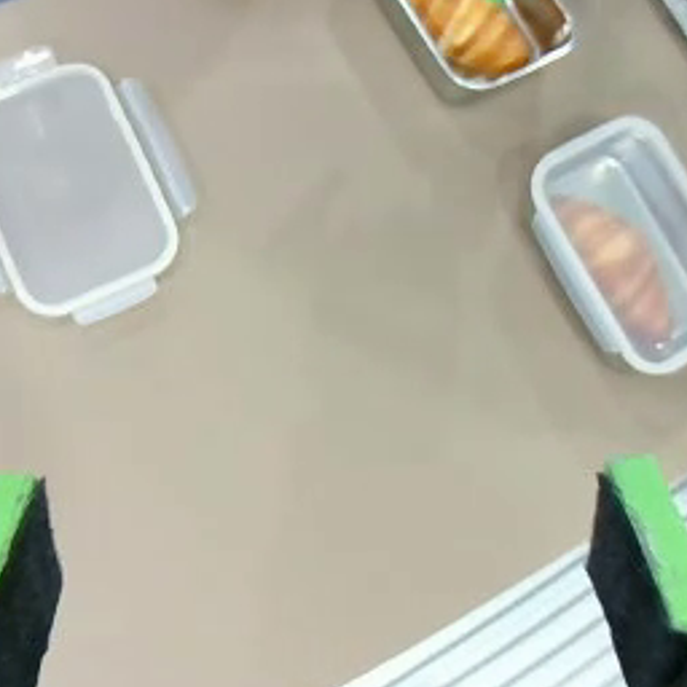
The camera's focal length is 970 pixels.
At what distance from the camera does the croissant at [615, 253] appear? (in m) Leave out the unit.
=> 0.738
